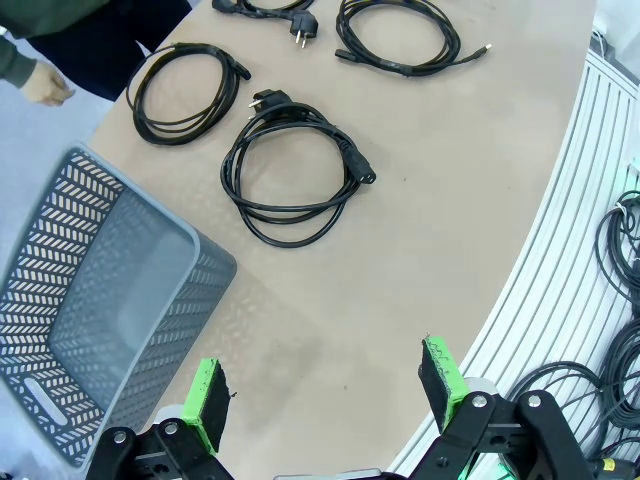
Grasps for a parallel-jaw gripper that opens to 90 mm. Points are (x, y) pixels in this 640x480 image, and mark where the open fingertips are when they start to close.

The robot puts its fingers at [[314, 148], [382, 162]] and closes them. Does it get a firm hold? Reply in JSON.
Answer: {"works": true}

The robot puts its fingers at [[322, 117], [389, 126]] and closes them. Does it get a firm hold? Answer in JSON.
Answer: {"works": false, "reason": "finger_hits_object"}

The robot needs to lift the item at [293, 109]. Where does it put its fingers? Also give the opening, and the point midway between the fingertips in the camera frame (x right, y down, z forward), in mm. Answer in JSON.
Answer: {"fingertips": [[311, 147], [342, 123]], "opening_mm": 48, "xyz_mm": [16, -133, 416]}

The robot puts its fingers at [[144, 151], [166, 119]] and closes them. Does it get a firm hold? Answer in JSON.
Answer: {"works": true}

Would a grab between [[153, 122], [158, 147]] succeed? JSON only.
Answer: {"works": false, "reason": "off_balance"}

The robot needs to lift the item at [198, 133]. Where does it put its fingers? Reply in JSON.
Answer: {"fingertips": [[128, 128], [150, 108]]}

